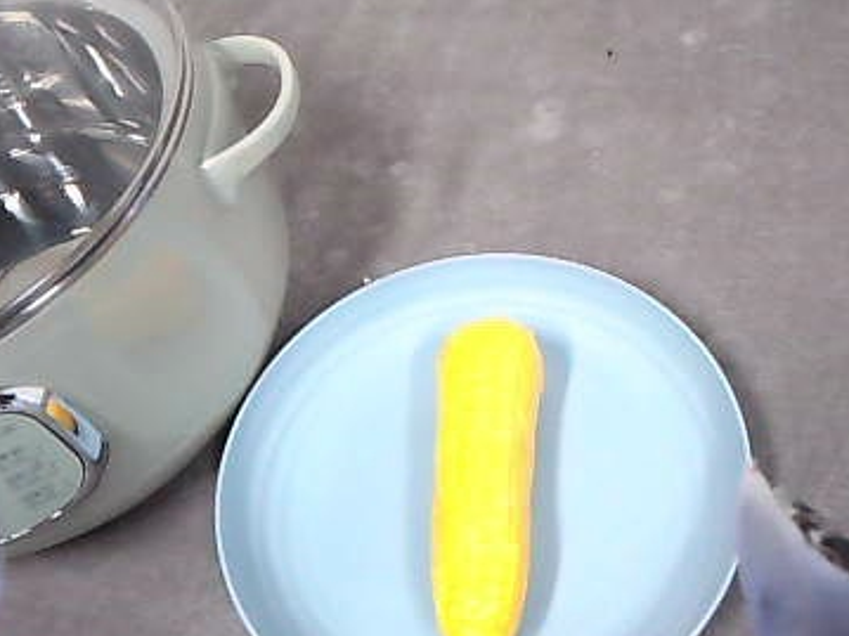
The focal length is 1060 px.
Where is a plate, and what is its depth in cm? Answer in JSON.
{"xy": [322, 495], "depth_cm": 42.8}
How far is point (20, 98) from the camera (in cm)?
49.2
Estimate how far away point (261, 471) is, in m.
0.433
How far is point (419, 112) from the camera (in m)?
0.559
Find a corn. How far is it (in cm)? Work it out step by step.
Position in the image: (490, 370)
Opposite edges: (436, 490), (530, 494)
Size in pixels = √((530 − 436)² + (494 − 490)²) = 94 px
Actual size ≈ 3.4 cm
Distance from the camera = focal length × actual size ÷ size in pixels = 1060 × 3.4 ÷ 94 = 38.3 cm
